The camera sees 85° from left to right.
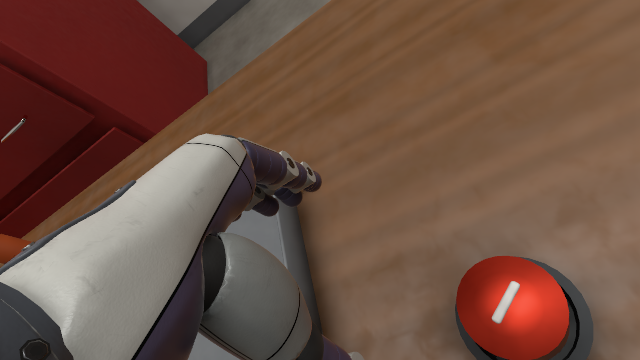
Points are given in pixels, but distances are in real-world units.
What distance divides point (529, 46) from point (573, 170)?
15.8 centimetres

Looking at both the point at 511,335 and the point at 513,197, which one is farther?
the point at 513,197

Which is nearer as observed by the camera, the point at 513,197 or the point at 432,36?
the point at 513,197

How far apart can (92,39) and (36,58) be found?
17.15 inches

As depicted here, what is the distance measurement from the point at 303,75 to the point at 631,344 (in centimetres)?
51.4

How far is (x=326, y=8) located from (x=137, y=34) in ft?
7.162

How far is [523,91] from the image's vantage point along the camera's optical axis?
1.198ft

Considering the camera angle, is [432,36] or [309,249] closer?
[309,249]

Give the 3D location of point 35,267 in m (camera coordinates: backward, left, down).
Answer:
(-0.069, 0.056, 0.017)

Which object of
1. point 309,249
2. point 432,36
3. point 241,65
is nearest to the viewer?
point 309,249

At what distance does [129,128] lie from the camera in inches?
76.23

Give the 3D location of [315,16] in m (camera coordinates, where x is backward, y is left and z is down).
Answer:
(-0.648, 0.008, -0.304)

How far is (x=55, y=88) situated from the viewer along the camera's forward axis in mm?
1667

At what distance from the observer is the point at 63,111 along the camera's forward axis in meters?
1.715

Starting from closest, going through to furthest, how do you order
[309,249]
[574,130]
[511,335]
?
[511,335]
[574,130]
[309,249]

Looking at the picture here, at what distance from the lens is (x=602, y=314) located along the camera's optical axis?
0.258 m

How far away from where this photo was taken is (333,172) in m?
0.459

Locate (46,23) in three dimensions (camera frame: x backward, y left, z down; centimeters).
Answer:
(-171.0, 134.1, -76.7)

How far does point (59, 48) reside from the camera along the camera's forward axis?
67.04 inches

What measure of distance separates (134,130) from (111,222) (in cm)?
213.8

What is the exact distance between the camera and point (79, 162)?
198.5 cm

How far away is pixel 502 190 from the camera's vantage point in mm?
334

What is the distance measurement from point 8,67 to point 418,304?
2.009 meters
